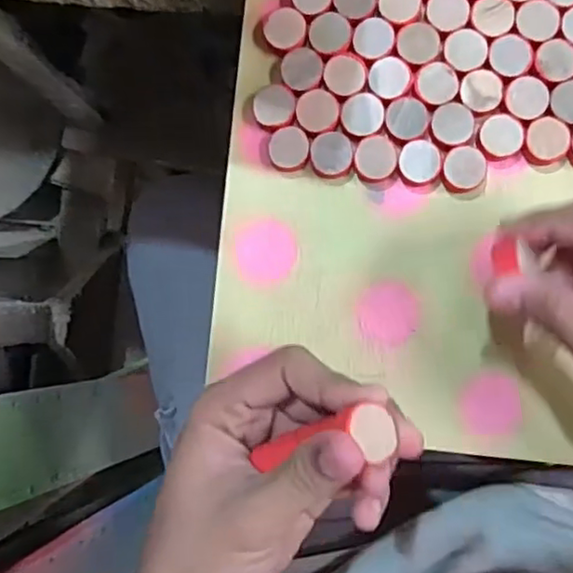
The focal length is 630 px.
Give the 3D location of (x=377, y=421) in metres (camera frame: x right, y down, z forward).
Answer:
(0.034, 0.049, 0.232)

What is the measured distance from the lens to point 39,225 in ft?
3.16

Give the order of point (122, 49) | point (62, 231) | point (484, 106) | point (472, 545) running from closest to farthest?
point (484, 106) → point (472, 545) → point (122, 49) → point (62, 231)

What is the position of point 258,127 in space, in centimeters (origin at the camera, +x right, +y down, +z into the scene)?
(-1.4, -8.3, 32.9)

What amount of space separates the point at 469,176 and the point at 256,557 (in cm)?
19.9

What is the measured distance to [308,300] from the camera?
1.074 ft

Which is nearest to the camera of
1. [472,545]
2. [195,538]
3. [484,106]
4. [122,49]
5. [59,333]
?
[195,538]

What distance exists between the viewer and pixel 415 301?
32.6 centimetres

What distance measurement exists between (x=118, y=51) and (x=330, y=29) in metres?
0.39

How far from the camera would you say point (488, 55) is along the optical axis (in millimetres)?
310

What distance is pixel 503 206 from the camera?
1.044 ft

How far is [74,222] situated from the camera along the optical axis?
89.6cm

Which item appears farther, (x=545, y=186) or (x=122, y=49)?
(x=122, y=49)

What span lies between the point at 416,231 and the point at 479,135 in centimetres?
5.8

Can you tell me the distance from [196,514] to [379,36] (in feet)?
0.78

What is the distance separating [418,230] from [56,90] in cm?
38.5

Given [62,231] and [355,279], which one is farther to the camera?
[62,231]

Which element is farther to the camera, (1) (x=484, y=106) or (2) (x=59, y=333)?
(2) (x=59, y=333)

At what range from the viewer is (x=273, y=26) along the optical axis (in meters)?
0.32

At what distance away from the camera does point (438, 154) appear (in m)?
0.31

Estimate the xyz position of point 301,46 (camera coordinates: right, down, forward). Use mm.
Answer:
(8, -123, 320)

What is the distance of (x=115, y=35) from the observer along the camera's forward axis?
63.4 centimetres

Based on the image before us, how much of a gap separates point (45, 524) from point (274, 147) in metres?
0.46
